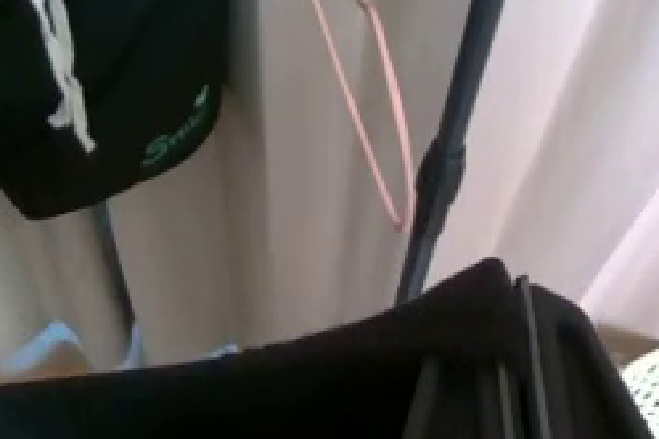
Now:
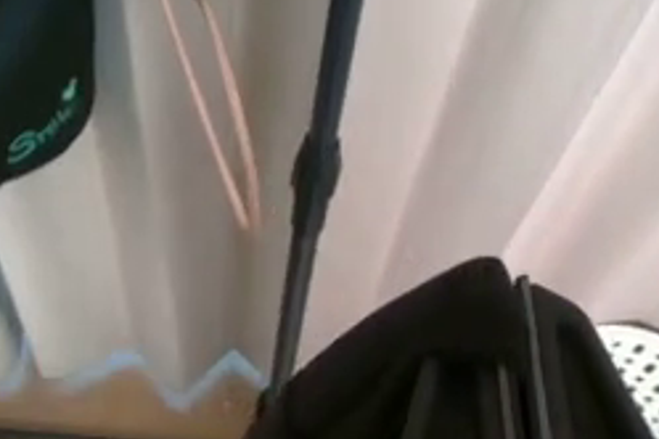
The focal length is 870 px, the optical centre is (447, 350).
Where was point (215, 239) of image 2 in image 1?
[324, 243]
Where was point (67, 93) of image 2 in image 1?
[199, 100]
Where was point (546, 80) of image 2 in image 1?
out of view
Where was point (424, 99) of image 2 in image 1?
[537, 109]
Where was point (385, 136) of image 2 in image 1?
[497, 145]
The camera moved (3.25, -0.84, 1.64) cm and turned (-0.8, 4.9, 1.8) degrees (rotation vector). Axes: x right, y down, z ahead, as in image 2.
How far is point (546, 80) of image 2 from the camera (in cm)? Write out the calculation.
In image 1: out of view, so can't triangulate
Depth ≈ 83.6 cm
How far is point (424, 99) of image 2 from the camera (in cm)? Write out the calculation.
In image 1: (537, 109)
Lens distortion: small
With the camera's turn undone = (537, 109) rotated by (0.8, -4.9, -1.8) degrees = (455, 96)
Disparity in x = 455 - 424 = 31 px
Pixels from centre = 455 - 447 = 8 px
Depth = (focal length · move right - pixels from centre · move ahead) / disparity = (870 · 3.25 - 8 · 1.64) / 31 = (2827.5 - 13.12) / 31 = 2814.38 / 31 = 90.8 cm
